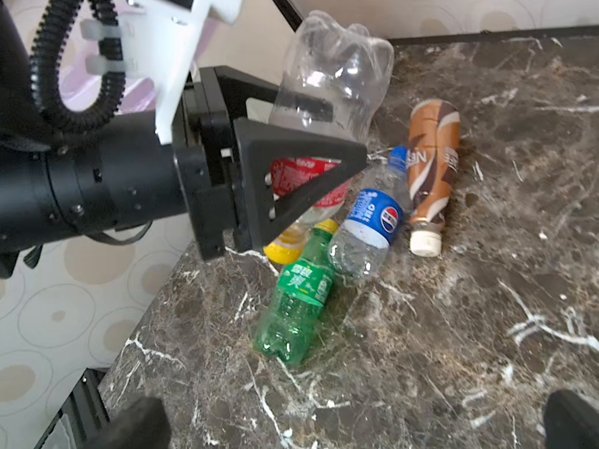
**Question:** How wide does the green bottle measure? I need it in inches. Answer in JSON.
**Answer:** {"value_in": 2.2}

